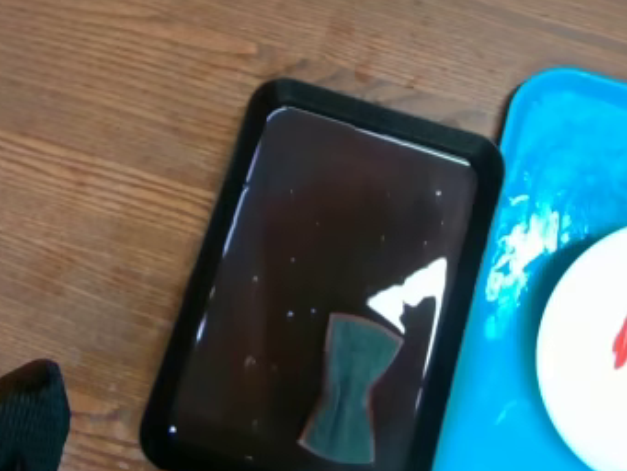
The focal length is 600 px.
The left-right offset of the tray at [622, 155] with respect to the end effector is 0.208 m right.
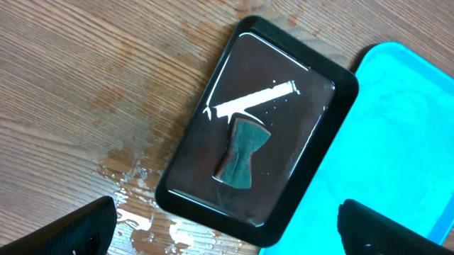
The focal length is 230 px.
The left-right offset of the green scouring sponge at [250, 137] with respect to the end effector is 0.030 m right.
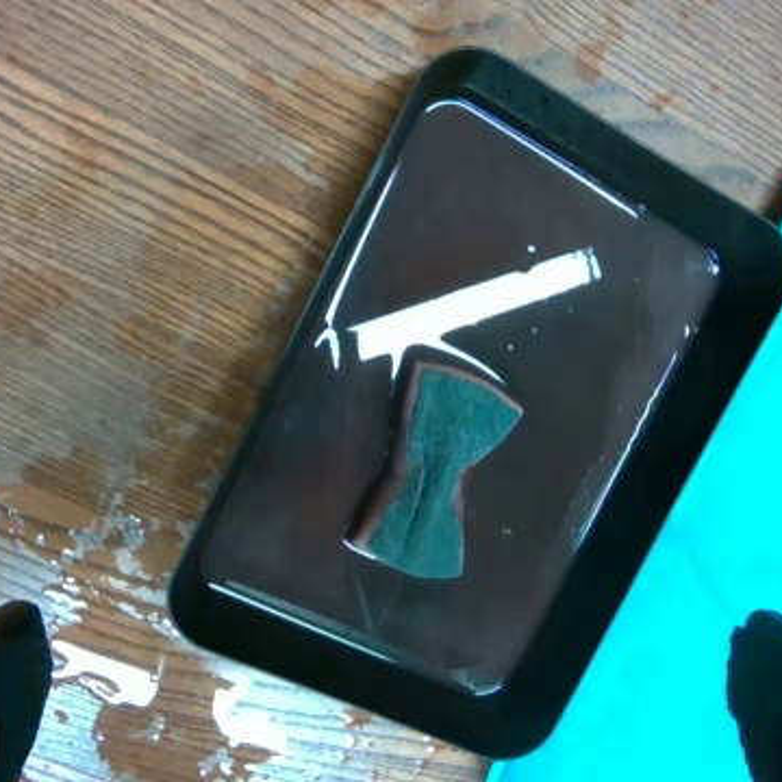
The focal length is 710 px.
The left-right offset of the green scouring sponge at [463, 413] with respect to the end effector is 0.031 m right.
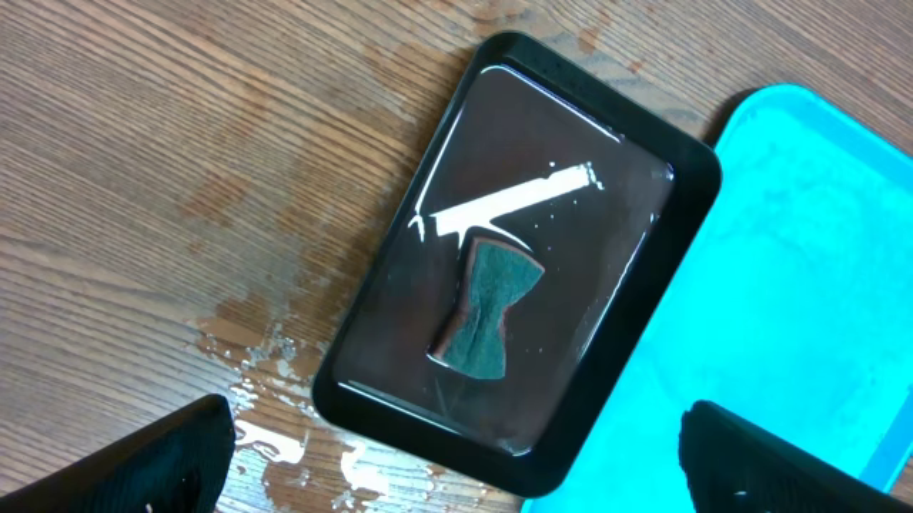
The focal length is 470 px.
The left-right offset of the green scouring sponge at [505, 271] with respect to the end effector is 0.031 m right.
